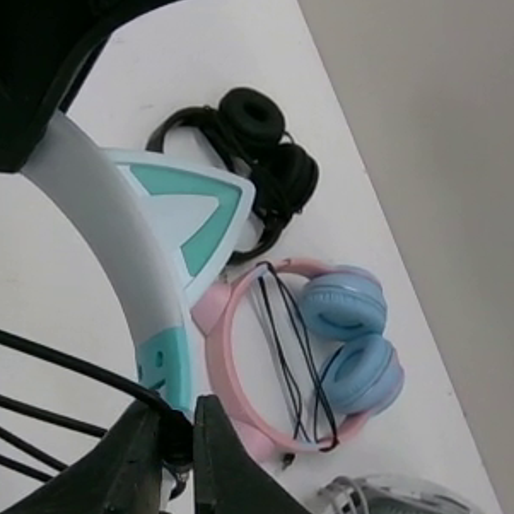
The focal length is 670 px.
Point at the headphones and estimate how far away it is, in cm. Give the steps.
Position in the image: (245, 132)
Edges: (197, 106), (284, 228)
Apparent span = sqrt((284 - 197)^2 + (228 - 106)^2) = 150 px
Actual span ≈ 13.9 cm
Depth = focal length * actual span / apparent span = 670 * 13.9 / 150 = 62.1 cm
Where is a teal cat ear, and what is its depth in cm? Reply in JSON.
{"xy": [195, 207], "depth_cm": 19.9}
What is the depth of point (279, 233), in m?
0.631
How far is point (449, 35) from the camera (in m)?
0.706
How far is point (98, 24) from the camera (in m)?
0.131
